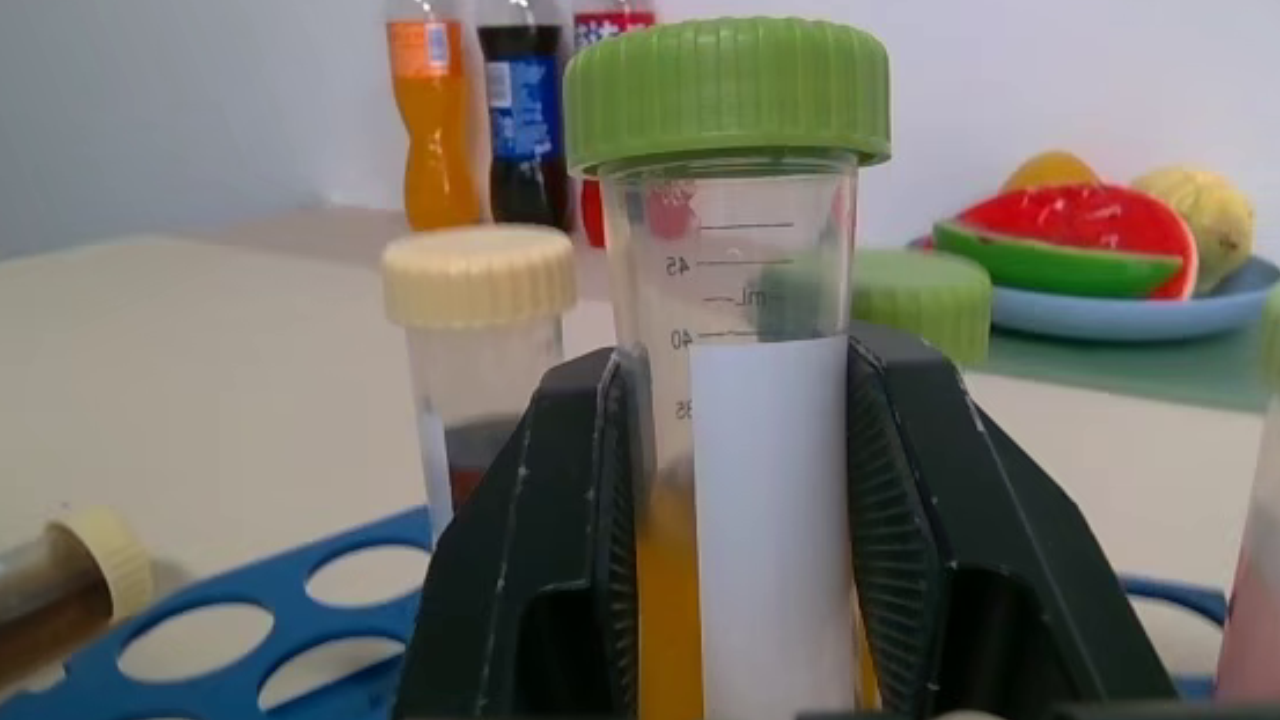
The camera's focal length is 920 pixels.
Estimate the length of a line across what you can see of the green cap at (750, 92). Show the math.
True size ≈ 3.3 cm
Edge pixels: (565, 98), (887, 88)
Apparent size = √((887 − 565)² + (98 − 88)²) = 322 px
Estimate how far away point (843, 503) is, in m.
0.10
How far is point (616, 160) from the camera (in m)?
0.09
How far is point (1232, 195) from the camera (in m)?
0.49
